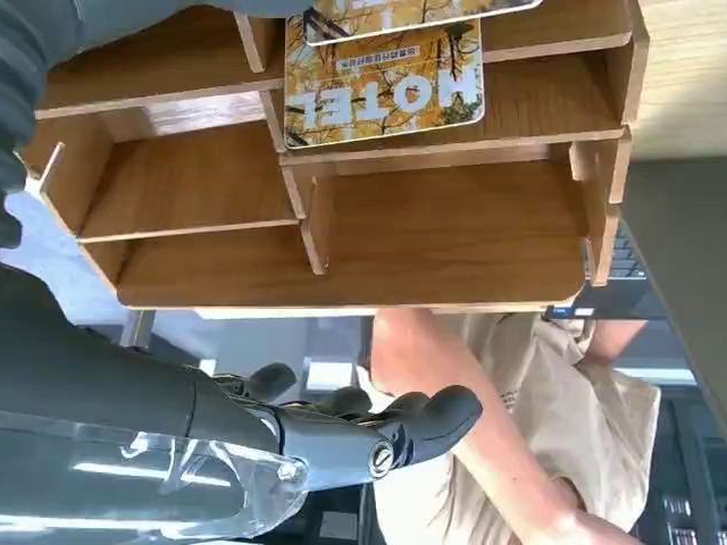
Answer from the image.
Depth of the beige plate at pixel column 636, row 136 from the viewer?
I can't answer that: there isn't a beige plate in the photo.
What depth does the camera see the yellow card at pixel column 383, row 74 at?
The camera is 13.2 centimetres from the yellow card at pixel column 383, row 74.
Point to a wooden compartment box.
column 344, row 267
